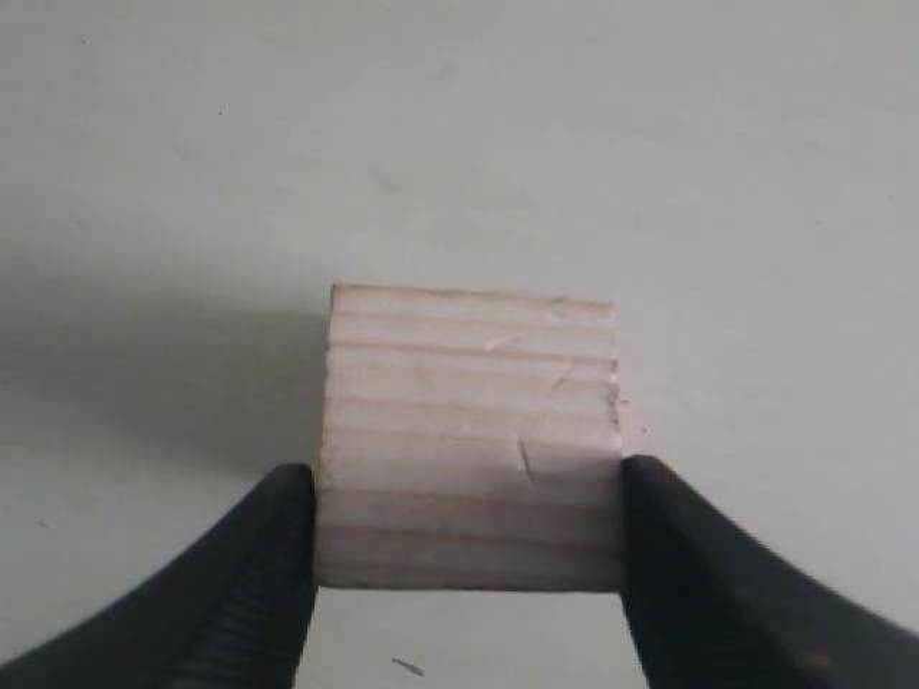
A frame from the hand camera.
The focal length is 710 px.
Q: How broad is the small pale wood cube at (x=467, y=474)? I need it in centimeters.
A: Roughly 4.6 cm.
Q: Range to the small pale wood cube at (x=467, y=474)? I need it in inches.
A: Roughly 4.3 in.
